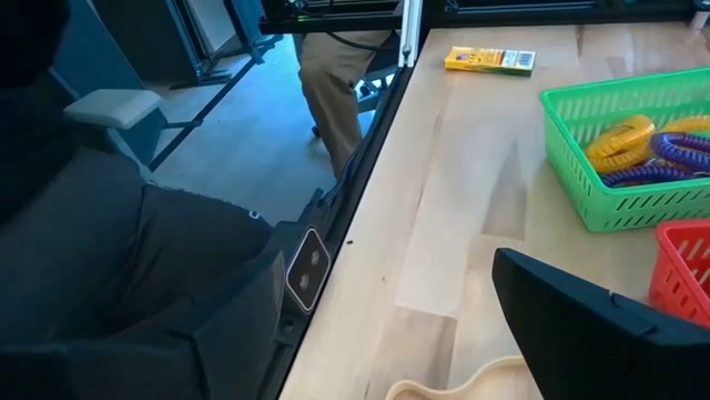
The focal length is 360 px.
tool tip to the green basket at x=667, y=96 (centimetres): 30.0
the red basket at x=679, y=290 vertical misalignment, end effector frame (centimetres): down 4.9
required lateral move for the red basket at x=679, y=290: right
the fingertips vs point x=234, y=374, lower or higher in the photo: higher
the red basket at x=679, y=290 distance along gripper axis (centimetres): 5.5
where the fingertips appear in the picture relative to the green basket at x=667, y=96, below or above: below
